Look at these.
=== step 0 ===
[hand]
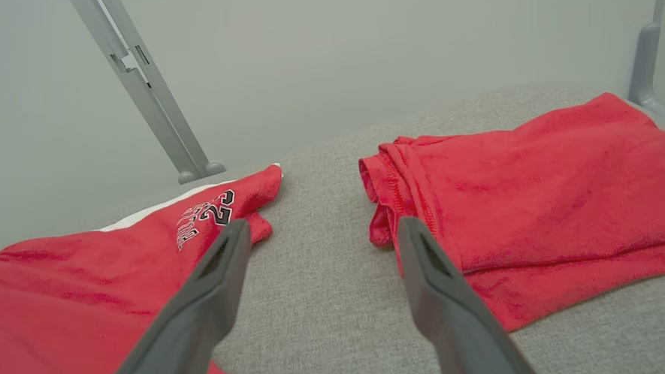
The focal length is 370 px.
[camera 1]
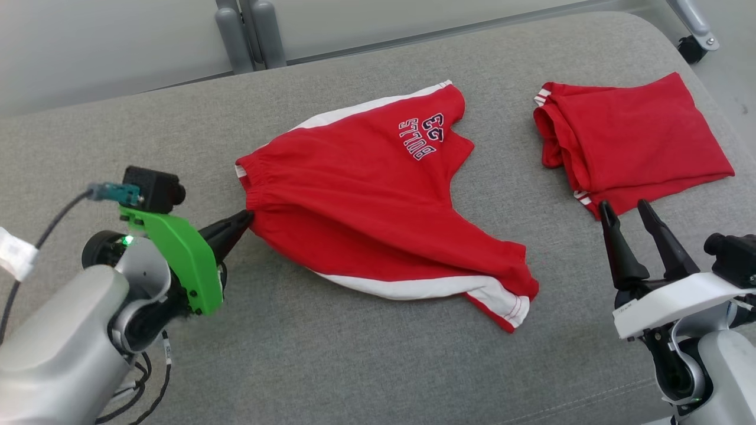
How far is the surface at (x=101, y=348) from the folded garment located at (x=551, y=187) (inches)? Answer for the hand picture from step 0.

11.3 inches

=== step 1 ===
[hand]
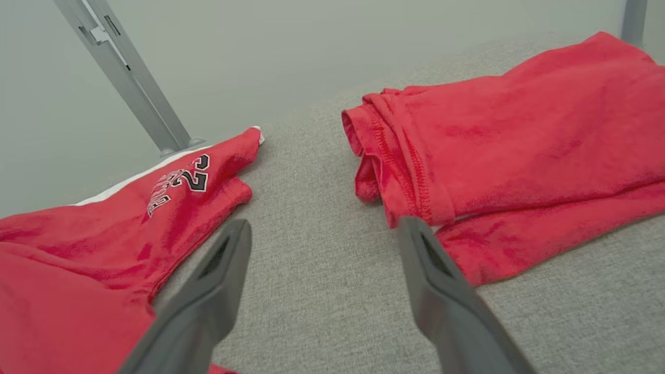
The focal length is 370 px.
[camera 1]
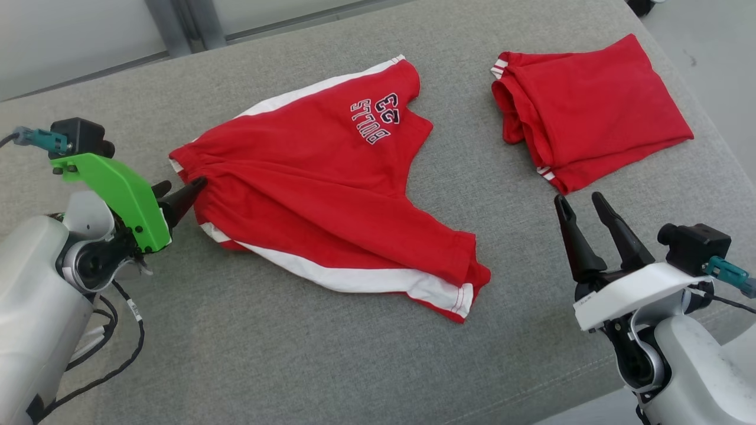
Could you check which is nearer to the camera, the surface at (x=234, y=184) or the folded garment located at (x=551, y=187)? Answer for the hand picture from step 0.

The folded garment located at (x=551, y=187)

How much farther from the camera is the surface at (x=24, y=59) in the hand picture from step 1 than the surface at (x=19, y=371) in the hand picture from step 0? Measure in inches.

17.7 inches

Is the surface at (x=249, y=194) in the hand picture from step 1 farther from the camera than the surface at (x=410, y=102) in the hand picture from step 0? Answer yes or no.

No

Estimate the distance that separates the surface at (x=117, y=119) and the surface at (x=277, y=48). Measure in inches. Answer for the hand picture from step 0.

14.1 inches

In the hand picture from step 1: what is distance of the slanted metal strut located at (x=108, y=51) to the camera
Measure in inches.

25.7 inches

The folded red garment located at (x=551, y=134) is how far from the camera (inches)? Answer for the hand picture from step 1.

8.4 inches

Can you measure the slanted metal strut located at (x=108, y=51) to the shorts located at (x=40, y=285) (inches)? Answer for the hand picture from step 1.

22.4 inches

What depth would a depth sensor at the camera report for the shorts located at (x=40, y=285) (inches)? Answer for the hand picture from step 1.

9.0 inches

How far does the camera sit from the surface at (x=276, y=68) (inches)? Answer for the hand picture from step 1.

28.4 inches

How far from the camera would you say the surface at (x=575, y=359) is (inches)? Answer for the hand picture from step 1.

6.2 inches

